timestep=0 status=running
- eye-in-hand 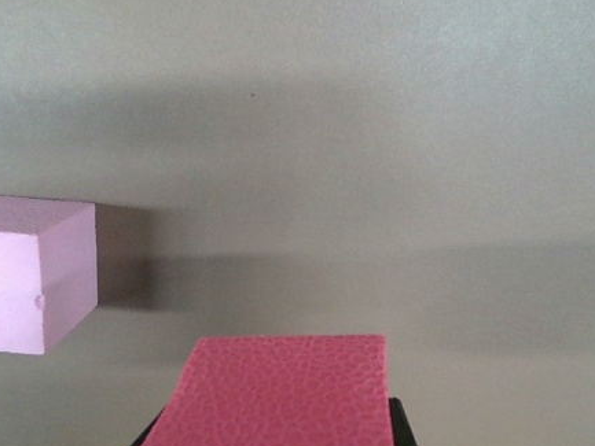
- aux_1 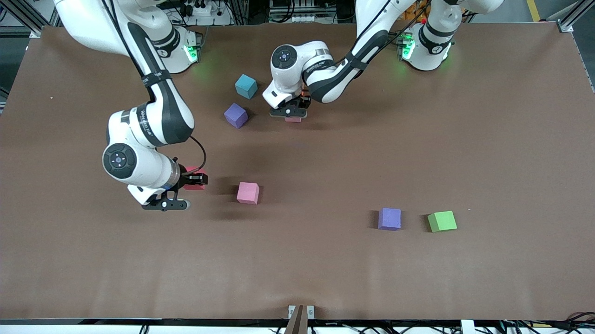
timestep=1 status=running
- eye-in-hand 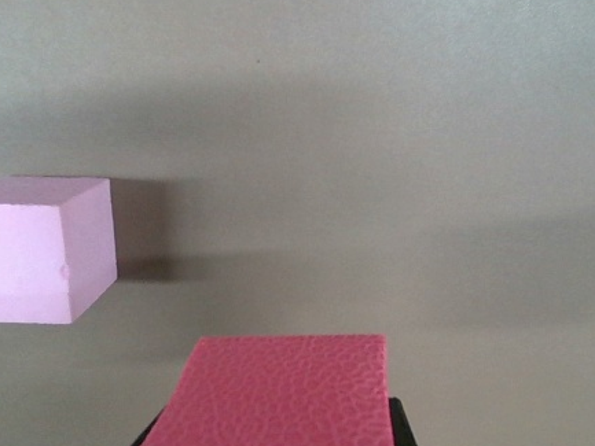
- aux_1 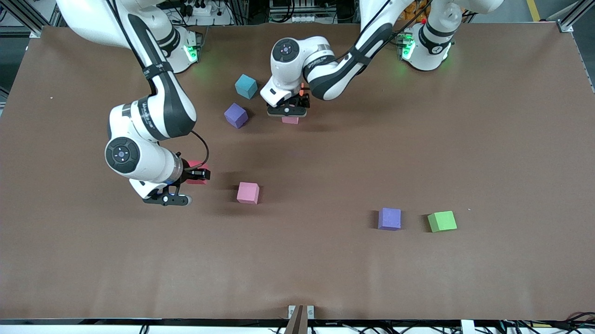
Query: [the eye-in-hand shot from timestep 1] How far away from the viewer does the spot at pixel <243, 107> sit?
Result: 28.7 cm
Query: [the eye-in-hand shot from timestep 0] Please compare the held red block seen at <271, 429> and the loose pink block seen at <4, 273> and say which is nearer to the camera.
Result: the held red block
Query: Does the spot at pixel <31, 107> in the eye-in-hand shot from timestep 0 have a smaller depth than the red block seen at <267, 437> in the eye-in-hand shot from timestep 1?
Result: nope
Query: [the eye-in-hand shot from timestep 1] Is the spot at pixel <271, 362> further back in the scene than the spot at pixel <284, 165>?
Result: nope
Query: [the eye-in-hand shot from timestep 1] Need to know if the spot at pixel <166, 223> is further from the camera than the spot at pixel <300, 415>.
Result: yep
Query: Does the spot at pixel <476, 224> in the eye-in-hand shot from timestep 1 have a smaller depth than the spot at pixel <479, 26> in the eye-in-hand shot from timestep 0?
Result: nope
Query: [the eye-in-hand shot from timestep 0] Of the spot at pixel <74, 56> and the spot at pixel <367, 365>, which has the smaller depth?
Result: the spot at pixel <367, 365>
